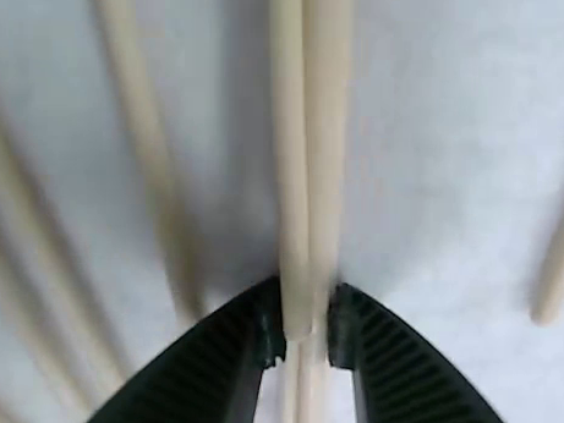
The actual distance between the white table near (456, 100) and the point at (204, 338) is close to 7 centimeters.
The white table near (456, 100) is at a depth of 11 centimeters.
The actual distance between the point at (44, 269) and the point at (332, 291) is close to 7 centimeters.
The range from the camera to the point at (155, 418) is 9 centimeters.
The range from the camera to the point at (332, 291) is 13 centimeters.
